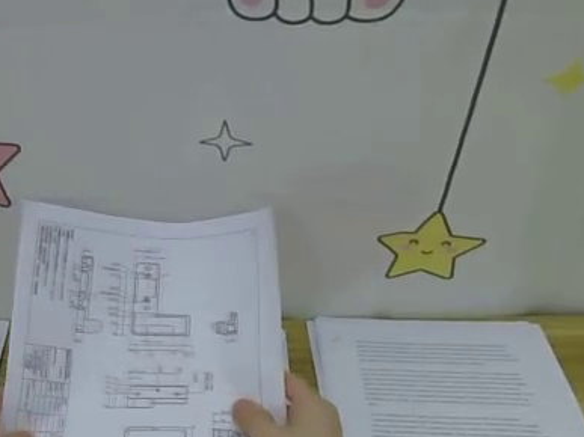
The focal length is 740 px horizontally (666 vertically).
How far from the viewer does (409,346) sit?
28.22 inches

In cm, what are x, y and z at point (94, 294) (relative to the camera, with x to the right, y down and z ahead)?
(-15.2, 6.4, 56.0)

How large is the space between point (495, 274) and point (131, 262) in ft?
1.106

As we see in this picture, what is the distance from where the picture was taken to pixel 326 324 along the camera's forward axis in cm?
73.3

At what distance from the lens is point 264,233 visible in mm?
588

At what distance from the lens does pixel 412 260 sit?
2.313 ft

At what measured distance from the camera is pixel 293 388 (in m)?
0.516

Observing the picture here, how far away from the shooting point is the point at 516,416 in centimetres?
65.9

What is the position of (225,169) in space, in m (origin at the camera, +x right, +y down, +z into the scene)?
(-0.055, -0.045, 0.627)

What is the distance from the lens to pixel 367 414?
64.1 cm

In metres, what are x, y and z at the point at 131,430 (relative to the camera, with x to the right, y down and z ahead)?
(-0.112, 0.167, 0.503)

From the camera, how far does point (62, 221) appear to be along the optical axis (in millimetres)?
566

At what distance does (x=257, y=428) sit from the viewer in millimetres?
481
